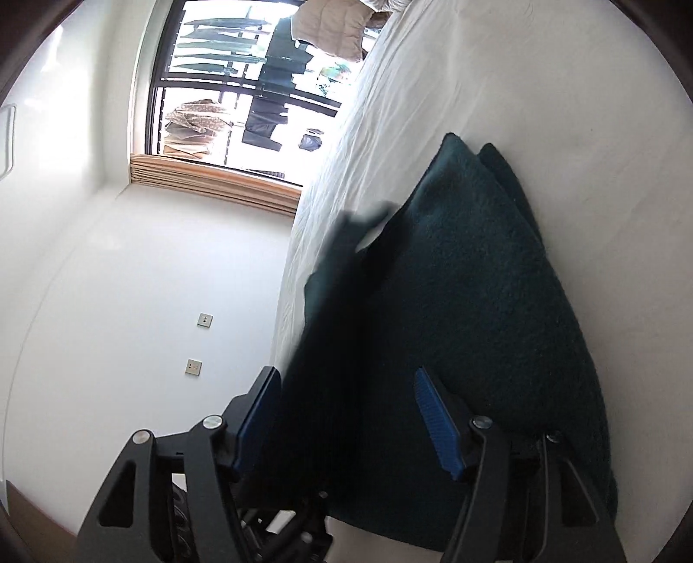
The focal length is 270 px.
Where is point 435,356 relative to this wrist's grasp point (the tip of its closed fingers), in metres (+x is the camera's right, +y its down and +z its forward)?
(0.044, -0.008, 0.002)

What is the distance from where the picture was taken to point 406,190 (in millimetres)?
211

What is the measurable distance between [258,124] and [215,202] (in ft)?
4.816

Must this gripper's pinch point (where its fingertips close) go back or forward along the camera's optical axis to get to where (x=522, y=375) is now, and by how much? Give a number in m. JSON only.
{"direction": "back", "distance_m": 0.042}

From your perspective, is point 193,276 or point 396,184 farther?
point 193,276

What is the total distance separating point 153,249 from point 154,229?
9.09 inches

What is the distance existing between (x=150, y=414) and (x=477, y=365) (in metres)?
1.632

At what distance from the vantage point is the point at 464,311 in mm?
122

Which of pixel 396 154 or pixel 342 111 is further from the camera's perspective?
pixel 342 111

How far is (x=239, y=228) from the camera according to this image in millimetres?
2102

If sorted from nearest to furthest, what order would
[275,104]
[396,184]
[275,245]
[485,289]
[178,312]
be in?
[485,289] < [396,184] < [178,312] < [275,245] < [275,104]

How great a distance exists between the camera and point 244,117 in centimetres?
254.5

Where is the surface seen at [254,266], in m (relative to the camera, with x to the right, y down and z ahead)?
(-0.714, -0.262, 1.945)

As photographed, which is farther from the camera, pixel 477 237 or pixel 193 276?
pixel 193 276

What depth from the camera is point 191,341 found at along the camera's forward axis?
4.739 feet

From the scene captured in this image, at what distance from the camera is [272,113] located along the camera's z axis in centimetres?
265.3

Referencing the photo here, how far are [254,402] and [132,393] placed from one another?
1633mm

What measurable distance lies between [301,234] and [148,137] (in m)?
2.841

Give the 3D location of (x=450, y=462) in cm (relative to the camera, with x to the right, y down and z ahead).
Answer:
(3.2, 5.0, 6.7)

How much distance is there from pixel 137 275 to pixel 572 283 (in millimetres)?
2126

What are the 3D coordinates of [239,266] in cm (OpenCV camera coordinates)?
(-81.8, -25.5, 188.6)

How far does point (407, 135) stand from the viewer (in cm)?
23.4

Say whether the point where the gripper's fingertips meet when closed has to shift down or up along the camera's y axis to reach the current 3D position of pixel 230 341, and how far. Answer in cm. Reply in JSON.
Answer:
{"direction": "down", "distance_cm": 22.1}

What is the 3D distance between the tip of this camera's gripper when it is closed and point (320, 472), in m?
0.099

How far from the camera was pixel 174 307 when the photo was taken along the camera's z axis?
4.918 feet

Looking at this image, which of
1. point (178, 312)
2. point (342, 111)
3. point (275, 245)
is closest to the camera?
point (342, 111)

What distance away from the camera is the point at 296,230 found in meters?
0.932
